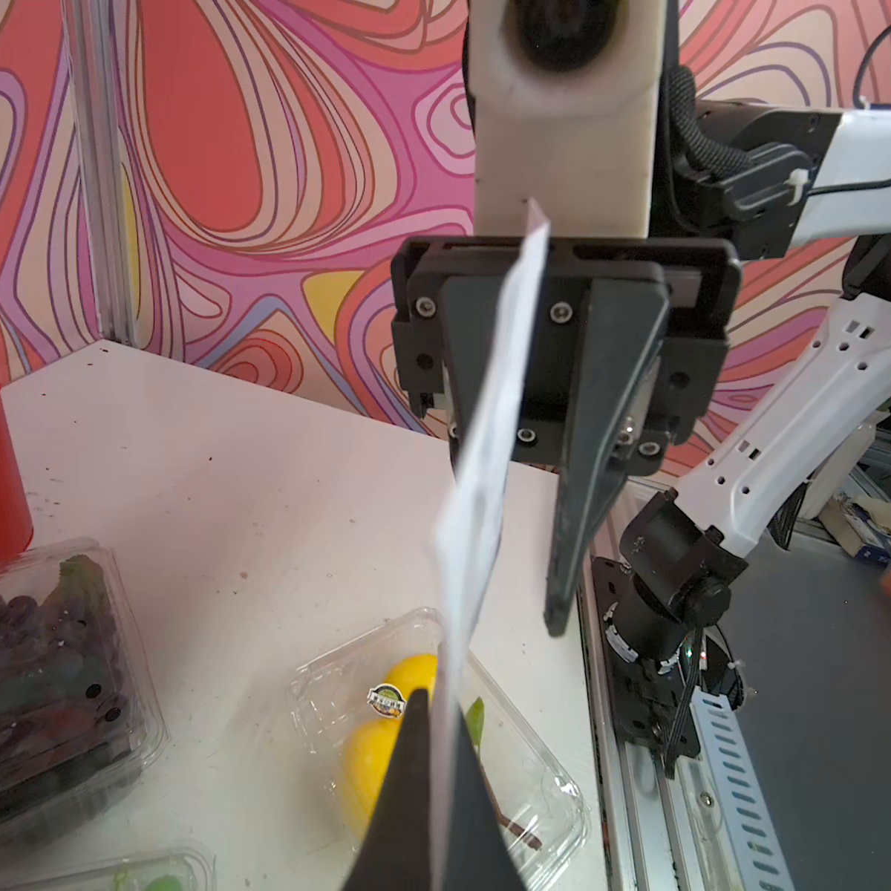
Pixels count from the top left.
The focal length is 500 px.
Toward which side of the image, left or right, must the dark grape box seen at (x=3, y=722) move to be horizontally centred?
right
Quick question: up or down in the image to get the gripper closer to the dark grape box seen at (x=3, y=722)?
down
